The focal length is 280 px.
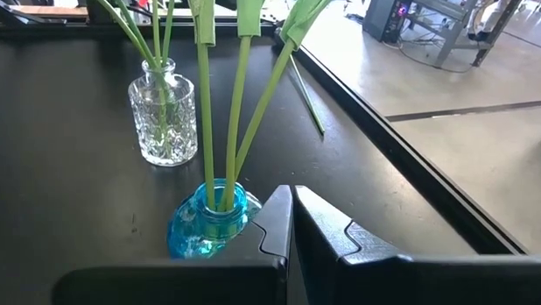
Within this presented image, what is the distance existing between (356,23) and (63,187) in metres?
3.879

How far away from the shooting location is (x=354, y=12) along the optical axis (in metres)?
3.569

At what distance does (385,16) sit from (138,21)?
304.5 cm

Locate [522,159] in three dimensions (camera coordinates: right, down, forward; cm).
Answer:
(163.3, 4.3, 182.8)

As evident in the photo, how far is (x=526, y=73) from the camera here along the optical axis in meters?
2.936

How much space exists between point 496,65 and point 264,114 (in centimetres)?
363.9

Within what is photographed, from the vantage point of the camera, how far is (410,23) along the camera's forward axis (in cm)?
310.9

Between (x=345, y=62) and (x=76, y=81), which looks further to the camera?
(x=345, y=62)

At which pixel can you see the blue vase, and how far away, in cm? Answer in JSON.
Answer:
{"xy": [207, 225], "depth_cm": 15.4}

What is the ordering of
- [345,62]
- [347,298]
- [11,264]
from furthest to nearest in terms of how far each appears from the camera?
[345,62] > [11,264] > [347,298]

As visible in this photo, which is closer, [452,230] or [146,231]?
[146,231]

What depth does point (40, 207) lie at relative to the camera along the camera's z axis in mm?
257

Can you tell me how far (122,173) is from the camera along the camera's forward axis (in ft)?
0.981

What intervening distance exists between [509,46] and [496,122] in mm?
2185

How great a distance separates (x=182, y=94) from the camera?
288mm

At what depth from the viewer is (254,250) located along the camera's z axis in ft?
0.199

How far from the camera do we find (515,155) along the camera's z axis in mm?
1852

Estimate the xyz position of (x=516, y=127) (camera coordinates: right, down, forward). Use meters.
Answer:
(1.845, -0.187, 2.116)
